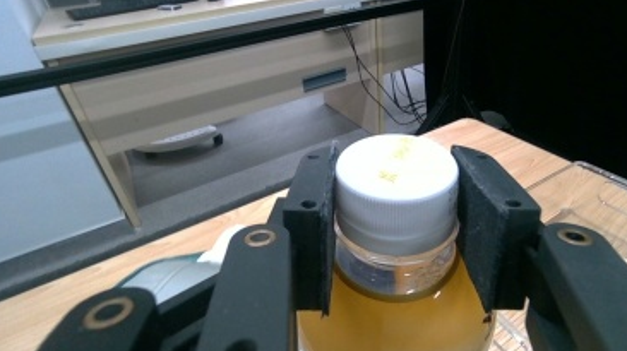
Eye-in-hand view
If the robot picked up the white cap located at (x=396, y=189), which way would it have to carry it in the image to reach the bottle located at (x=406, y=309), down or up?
down

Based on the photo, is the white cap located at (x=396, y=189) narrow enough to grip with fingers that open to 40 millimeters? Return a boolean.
true

